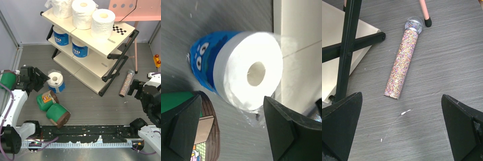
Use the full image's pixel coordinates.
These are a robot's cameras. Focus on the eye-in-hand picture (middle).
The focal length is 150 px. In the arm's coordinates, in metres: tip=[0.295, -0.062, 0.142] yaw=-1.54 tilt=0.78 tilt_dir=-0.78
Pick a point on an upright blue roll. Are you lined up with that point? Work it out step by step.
Upright blue roll: at (226, 67)
Going straight down, the gripper lands at: (186, 69)
Error right in the picture ≈ 0.016 m
Error up in the picture ≈ 0.024 m
Picture right, in the arm's axes = (cos(yaw), sin(yaw)) = (cos(-1.54), sin(-1.54)) = (0.031, -1.000)
Picture up, in the arm's axes = (-sin(yaw), cos(yaw)) = (1.000, 0.031)
Move = error right × picture right + error up × picture up = 0.016 × (0.031, -1.000) + 0.024 × (1.000, 0.031) = (0.024, -0.015) m
New position = tip + move = (0.295, -0.062) + (0.024, -0.015) = (0.319, -0.077) m
Length of the move = √(0.024² + (-0.015)²) = 0.028 m
Lined up (within 0.02 m)? 0.028 ≥ 0.02, so no
